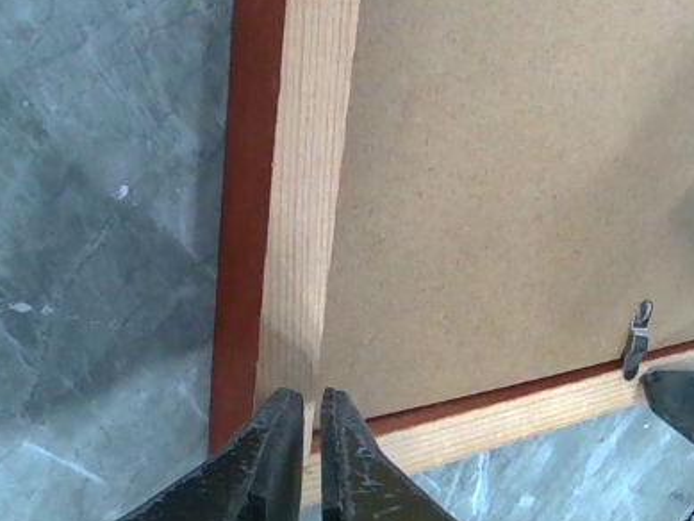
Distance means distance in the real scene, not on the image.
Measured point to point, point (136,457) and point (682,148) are 159 millimetres apart.
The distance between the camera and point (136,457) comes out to 159 millimetres.
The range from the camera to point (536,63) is 167 millimetres.
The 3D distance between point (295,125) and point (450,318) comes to 67 millimetres.
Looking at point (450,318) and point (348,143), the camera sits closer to point (348,143).
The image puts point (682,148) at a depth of 208 millimetres.
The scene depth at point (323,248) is 143 millimetres.
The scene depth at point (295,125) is 132 millimetres.
